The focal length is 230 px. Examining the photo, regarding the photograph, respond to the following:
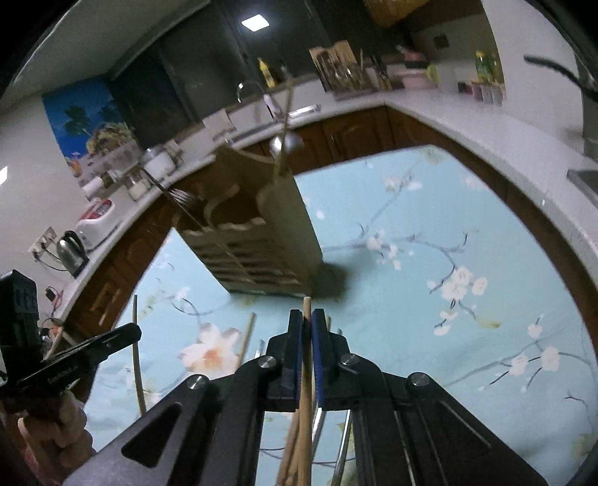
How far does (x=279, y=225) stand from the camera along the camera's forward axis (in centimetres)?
21.0

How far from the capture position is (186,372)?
24.5 cm

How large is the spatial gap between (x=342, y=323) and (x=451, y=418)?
19.0 cm

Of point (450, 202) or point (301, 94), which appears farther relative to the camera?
point (301, 94)

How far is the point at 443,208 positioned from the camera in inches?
11.67

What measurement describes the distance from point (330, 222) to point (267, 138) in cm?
99.6

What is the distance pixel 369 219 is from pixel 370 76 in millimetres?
1473

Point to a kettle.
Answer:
[71, 251]

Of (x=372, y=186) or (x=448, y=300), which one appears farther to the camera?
(x=372, y=186)

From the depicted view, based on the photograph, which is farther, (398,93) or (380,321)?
(398,93)

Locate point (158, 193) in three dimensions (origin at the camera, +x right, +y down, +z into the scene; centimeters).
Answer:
(-93.7, -40.7, 123.2)

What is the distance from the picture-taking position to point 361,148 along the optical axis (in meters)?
1.12

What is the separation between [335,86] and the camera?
3.845 ft

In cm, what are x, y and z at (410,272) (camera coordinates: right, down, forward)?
(12.2, 1.8, 24.3)

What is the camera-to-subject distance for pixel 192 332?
0.967 feet

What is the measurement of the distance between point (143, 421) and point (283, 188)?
20.9 centimetres

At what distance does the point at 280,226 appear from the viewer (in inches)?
8.33

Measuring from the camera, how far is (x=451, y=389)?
14.0 centimetres
